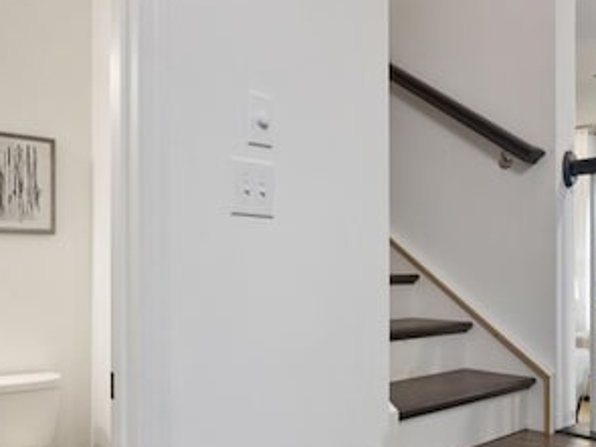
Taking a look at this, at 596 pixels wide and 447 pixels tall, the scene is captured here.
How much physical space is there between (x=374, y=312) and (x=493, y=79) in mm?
1437

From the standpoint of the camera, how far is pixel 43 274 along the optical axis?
103 inches

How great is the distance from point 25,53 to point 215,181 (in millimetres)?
1902

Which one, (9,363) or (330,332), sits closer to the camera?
(330,332)

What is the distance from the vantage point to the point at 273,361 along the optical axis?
135 centimetres

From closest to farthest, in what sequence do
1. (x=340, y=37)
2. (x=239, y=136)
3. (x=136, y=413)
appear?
1. (x=136, y=413)
2. (x=239, y=136)
3. (x=340, y=37)

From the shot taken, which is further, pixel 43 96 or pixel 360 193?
pixel 43 96

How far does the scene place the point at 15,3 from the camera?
2.64 metres

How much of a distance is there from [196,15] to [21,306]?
184 cm

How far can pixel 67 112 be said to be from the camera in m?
2.79

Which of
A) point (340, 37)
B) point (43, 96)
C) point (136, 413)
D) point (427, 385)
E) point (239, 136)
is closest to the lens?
point (136, 413)

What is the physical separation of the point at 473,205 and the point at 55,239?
1.89 m

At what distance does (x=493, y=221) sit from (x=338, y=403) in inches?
53.5

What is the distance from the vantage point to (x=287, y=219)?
55.5 inches

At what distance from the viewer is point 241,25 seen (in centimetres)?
135

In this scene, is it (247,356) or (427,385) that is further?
(427,385)

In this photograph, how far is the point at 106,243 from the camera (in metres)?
2.70

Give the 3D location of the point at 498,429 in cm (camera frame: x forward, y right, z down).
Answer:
(224, 71, 76)

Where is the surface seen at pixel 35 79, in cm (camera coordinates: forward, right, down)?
(268, -125, -68)

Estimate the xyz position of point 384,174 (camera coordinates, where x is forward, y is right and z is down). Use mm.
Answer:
(1700, 225, -127)

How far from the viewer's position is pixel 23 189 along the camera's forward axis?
101 inches

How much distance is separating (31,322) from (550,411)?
2.19 meters

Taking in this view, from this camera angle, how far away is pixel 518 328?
2.45 meters
